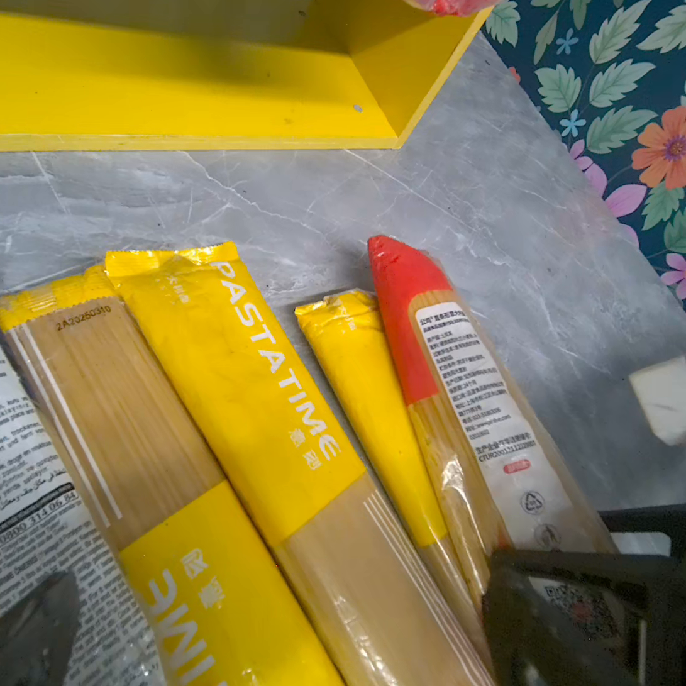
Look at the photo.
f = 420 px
The side of the gripper that the white label located at <22, 517> is on is the left.
In the left-right direction, the yellow bag located at <400, 648> is displaced from the claw by 2.0 inches right.
